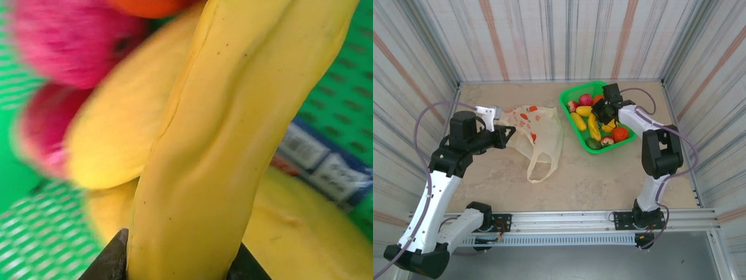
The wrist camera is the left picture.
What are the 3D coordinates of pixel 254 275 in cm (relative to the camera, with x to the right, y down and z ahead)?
(1.5, 3.0, 7.2)

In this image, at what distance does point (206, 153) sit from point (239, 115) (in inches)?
0.46

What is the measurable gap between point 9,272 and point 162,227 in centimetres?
14.4

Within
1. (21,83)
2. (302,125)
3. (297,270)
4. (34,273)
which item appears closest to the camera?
(297,270)

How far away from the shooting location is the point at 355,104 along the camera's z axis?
0.435ft

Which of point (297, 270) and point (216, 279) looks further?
point (297, 270)

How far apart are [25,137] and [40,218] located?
5.3 cm

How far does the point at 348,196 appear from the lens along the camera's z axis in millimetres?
142

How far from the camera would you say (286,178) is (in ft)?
0.44

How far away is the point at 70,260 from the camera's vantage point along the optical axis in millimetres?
185

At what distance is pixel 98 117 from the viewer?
0.14 meters

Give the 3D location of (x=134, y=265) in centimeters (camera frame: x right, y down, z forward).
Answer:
(-1.3, 3.2, 8.0)

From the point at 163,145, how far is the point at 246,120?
0.02 metres

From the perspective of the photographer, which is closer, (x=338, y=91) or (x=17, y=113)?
(x=338, y=91)

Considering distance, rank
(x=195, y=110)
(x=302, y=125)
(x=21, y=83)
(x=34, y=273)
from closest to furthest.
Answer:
(x=195, y=110) < (x=302, y=125) < (x=34, y=273) < (x=21, y=83)

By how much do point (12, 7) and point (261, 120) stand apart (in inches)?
5.14

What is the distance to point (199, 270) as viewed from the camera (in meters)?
0.08

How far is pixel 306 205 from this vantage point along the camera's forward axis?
0.13 meters

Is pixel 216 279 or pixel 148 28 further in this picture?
pixel 148 28

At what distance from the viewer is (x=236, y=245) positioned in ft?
0.26

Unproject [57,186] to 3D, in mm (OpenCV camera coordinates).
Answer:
(-89, 32, 214)

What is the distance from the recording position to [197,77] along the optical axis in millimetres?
75

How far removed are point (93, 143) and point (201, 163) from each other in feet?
0.29
